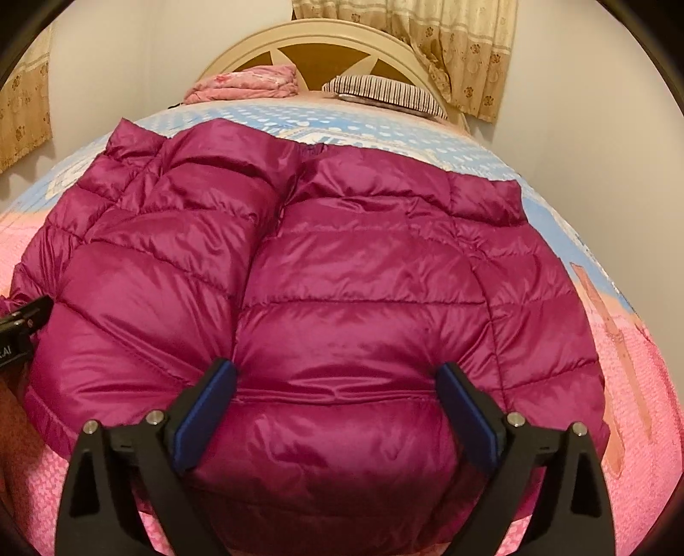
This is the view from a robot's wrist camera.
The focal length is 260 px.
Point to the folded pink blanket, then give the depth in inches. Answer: (248,84), 36.0 inches
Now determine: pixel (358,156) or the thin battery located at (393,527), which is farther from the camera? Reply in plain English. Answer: I can't spot any thin battery.
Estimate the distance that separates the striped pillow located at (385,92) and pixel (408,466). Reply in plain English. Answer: The distance of the striped pillow located at (385,92) from pixel (408,466) is about 56.5 inches.
